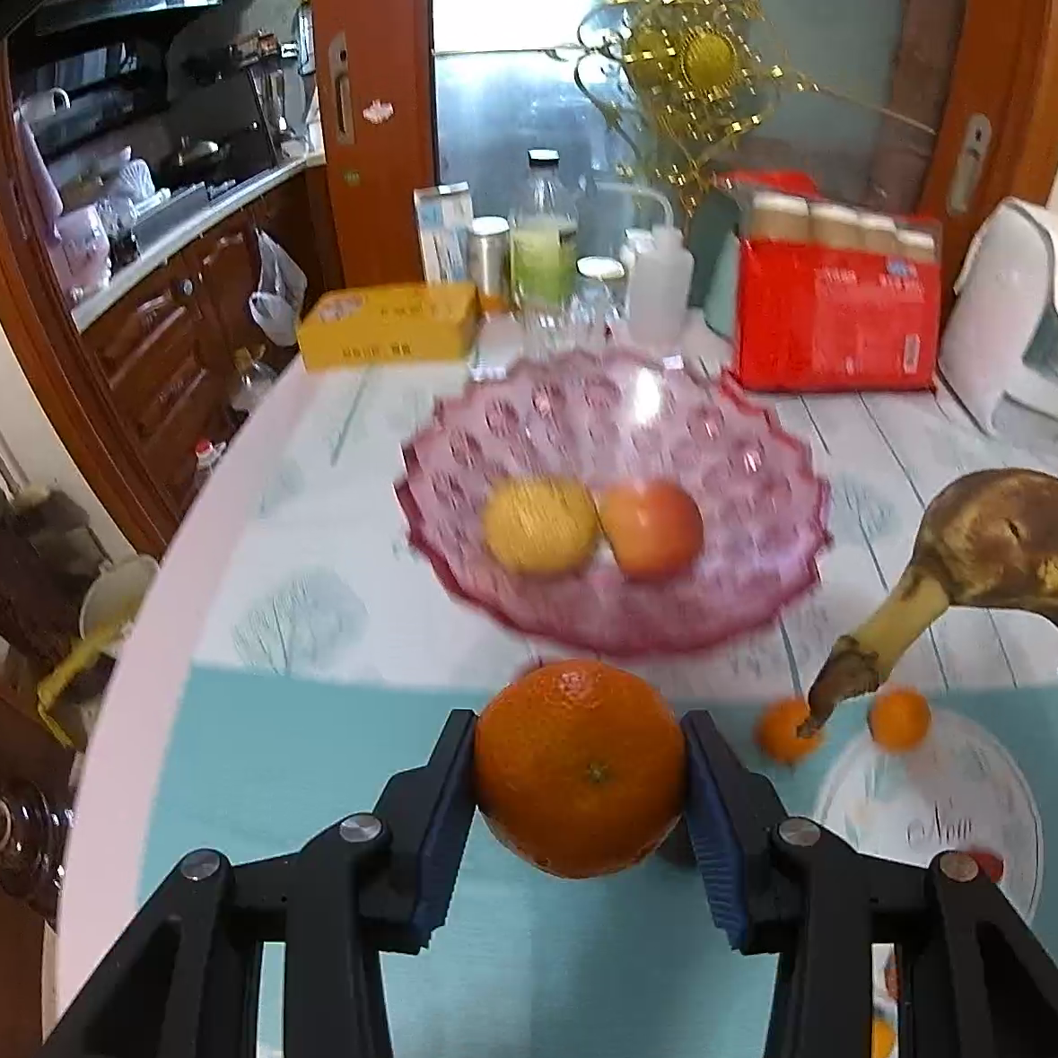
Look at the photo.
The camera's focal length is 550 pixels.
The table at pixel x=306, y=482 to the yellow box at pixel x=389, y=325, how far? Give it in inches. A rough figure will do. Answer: Looks like 7 inches.
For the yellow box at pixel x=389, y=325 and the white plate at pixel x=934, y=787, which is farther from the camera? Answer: Farther: the yellow box
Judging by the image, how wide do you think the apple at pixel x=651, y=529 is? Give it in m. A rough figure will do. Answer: Around 0.06 meters, I'd say.
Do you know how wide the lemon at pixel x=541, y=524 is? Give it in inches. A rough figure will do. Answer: Around 3 inches, I'd say.
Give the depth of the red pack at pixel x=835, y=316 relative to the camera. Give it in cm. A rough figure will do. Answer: That's 45 centimeters.
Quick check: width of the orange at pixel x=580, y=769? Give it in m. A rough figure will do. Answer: It measures about 0.04 meters.
